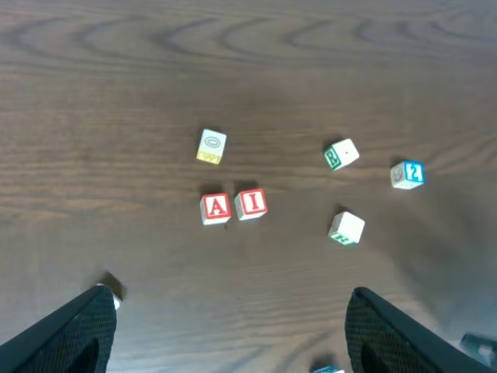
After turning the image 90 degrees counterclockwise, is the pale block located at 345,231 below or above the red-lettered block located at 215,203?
above
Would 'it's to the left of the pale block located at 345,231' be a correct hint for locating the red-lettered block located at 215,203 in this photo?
yes
